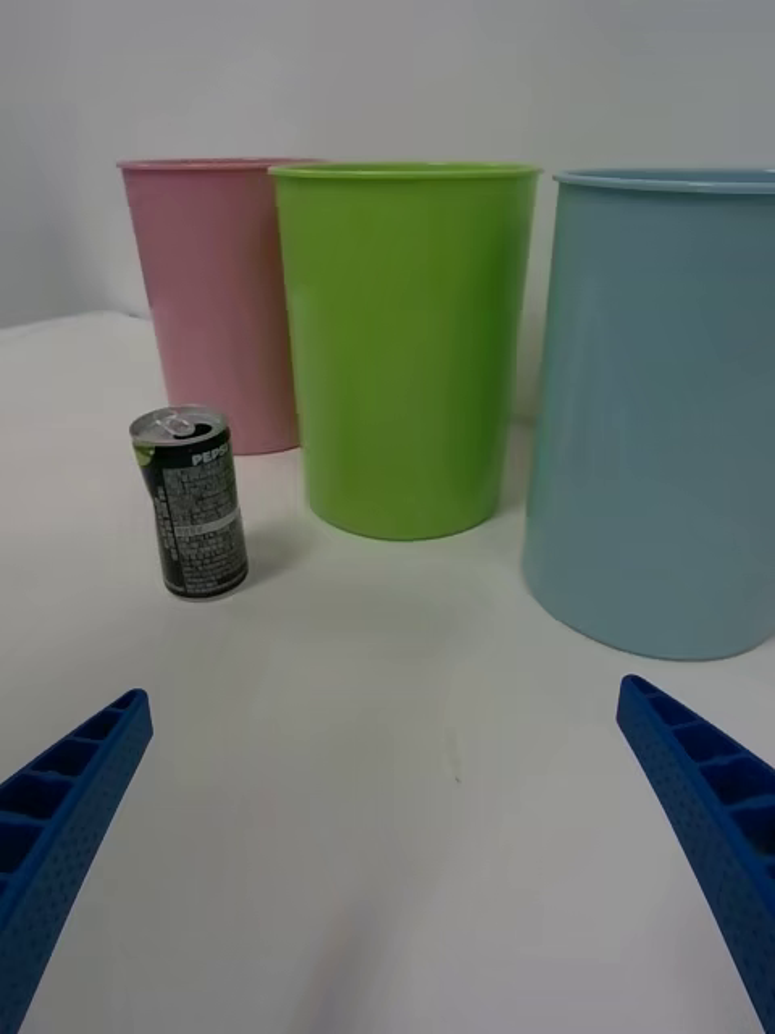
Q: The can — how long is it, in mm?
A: Around 113 millimeters.
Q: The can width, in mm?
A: Around 46 millimeters.
